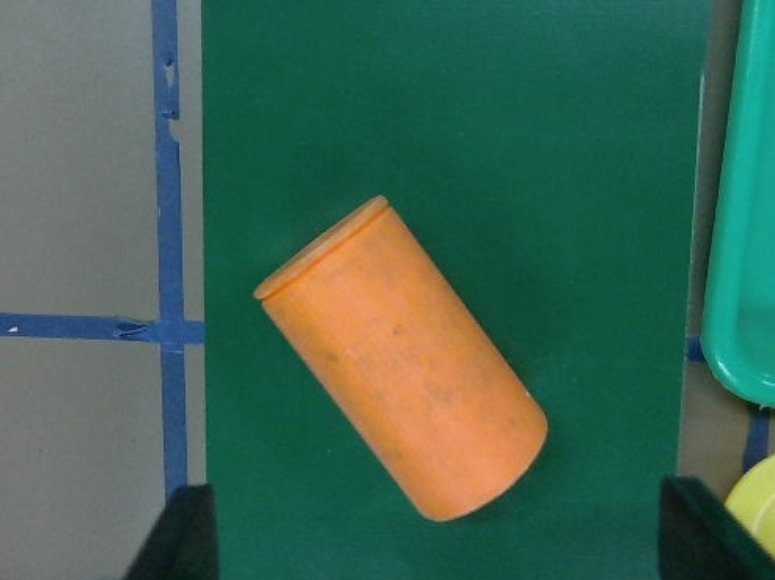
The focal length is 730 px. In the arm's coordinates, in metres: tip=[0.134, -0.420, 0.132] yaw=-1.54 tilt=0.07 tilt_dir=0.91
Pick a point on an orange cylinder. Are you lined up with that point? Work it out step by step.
Orange cylinder: pixel (407, 362)
Going straight down, the gripper lands at: (430, 448)
Error right in the image: about -0.005 m
Error up in the image: about 0.023 m
Image right, in the arm's axes = (cos(yaw), sin(yaw)) = (cos(-1.54), sin(-1.54)) = (0.031, -1.000)
Image up, in the arm's axes = (-sin(yaw), cos(yaw)) = (1.000, 0.031)
Move = error right * image right + error up * image up = -0.005 * (0.031, -1.000) + 0.023 * (1.000, 0.031) = (0.023, 0.006) m
Goal = tip + move = (0.134, -0.420) + (0.023, 0.006) = (0.157, -0.414) m
Distance to move = sqrt(0.023^2 + 0.006^2) = 0.024 m
Lined up (within 0.02 m)? 0.024 >= 0.02, so no
